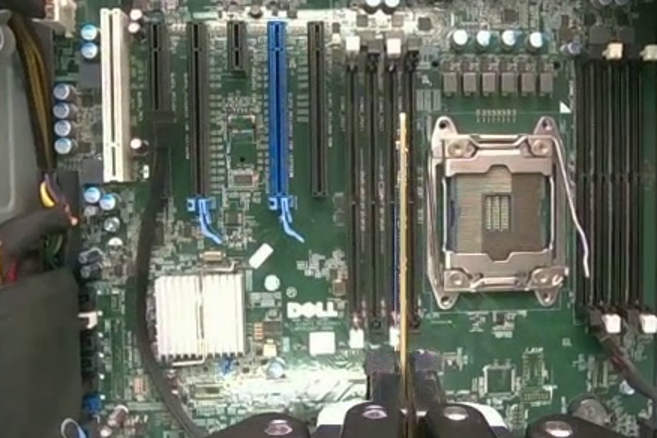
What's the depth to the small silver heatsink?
0.305 m.
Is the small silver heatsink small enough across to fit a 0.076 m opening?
Yes.
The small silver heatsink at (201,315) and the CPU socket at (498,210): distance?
0.166 m.
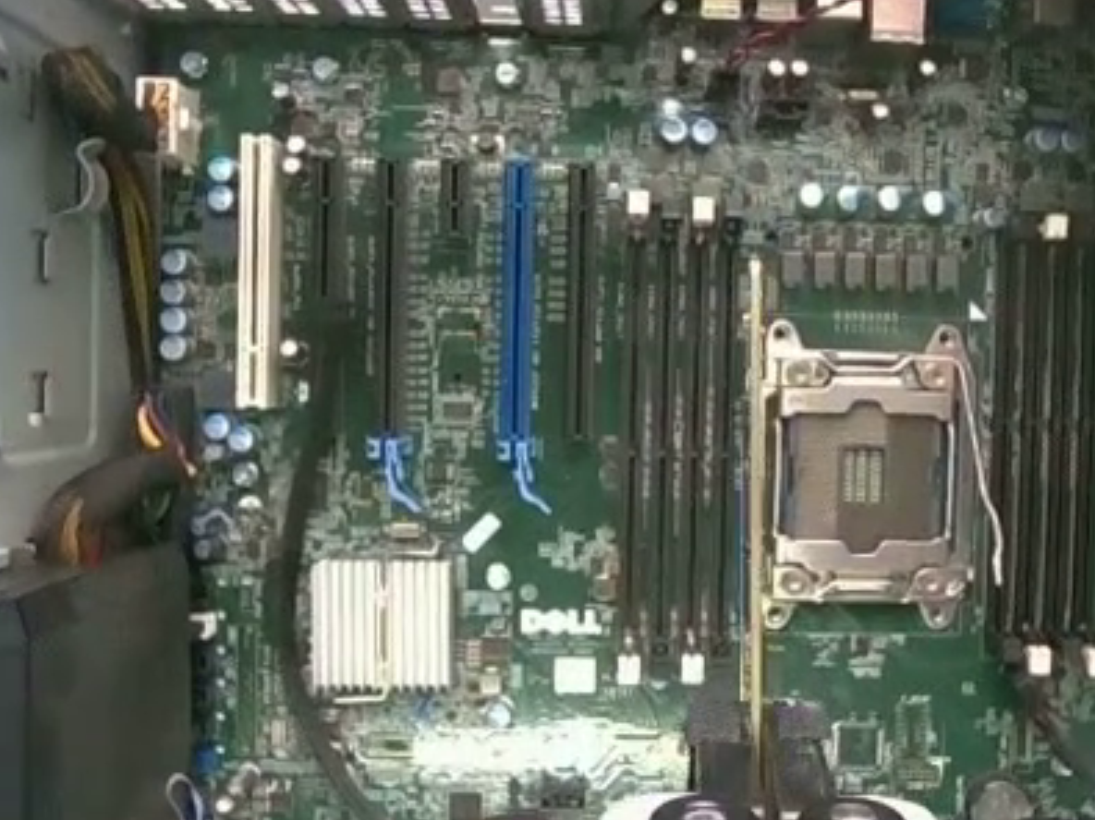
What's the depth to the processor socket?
0.366 m.
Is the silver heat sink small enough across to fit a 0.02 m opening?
No.
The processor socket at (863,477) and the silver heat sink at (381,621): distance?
0.165 m.
